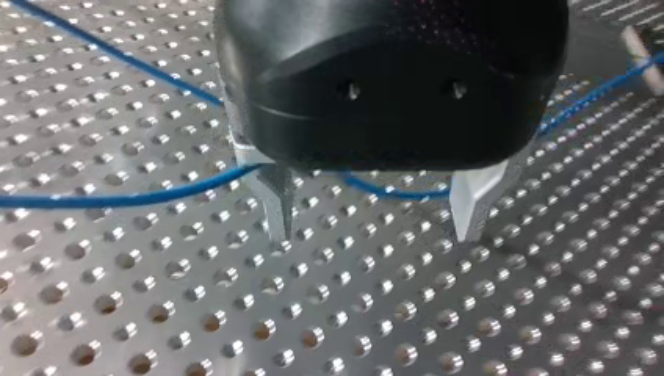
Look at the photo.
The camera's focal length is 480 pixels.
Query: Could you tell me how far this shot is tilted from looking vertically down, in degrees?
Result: 43
